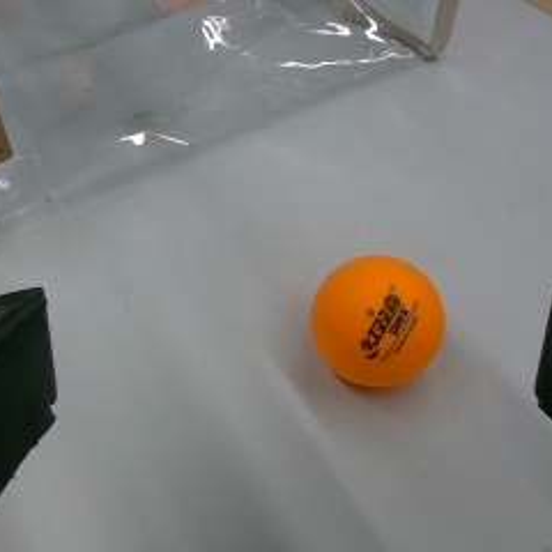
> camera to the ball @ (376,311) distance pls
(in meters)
0.135 m
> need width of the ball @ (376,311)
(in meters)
0.037 m
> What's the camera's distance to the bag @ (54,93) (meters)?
0.244 m
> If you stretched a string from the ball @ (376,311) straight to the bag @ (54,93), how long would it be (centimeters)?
19.7 cm
